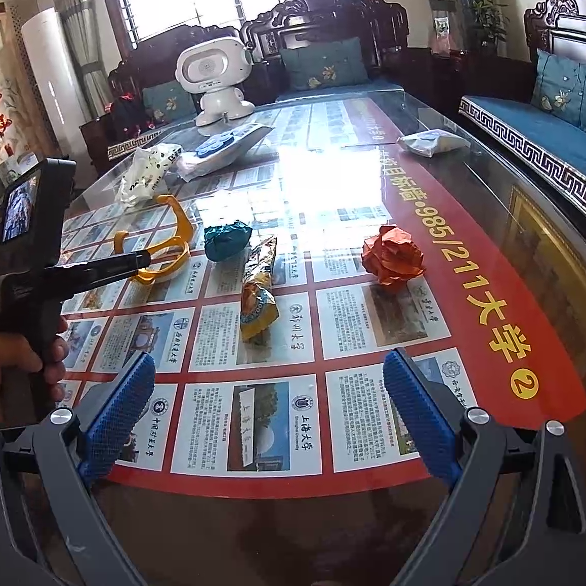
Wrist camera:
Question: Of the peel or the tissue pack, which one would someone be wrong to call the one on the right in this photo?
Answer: the peel

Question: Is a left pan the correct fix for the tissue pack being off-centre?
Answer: no

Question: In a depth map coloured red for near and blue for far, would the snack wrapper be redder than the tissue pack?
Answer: yes

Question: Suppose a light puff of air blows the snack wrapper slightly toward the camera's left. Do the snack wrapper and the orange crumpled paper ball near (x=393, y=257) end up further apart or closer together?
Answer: further apart

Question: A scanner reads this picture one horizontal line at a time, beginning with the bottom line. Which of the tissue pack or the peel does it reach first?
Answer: the peel

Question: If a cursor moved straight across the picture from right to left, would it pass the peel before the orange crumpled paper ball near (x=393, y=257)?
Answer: no

